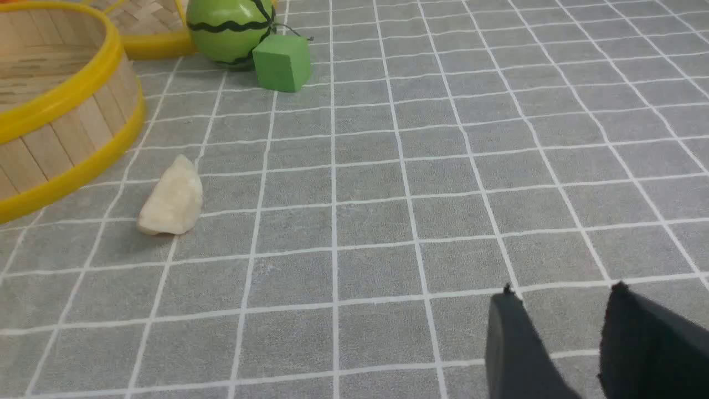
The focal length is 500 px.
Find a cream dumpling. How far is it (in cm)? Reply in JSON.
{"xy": [169, 200], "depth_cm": 30.7}
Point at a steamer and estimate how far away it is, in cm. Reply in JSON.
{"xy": [67, 117], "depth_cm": 32.9}
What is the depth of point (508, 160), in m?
0.350
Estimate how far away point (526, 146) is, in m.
0.361
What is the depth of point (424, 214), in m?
0.315
